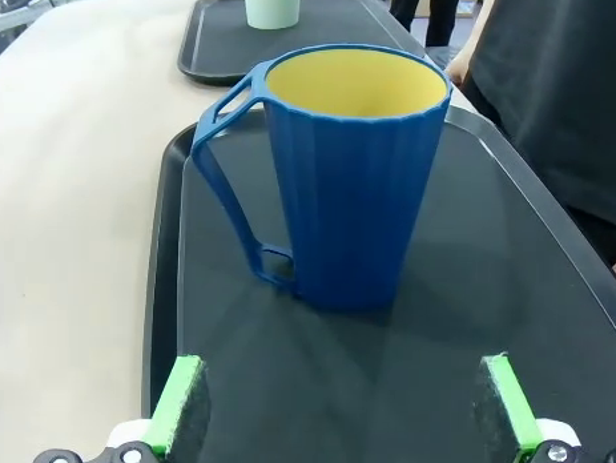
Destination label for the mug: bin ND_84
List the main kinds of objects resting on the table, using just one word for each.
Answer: Trays, cups
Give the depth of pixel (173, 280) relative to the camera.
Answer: ~26.9 centimeters
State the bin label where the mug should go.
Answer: Bin ND_84
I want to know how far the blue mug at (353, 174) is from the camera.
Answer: ~18.3 centimeters
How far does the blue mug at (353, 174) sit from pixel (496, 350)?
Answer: ~12.6 centimeters
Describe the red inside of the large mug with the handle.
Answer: The inside of the large mug is yellow, not red.
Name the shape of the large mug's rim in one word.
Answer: Round
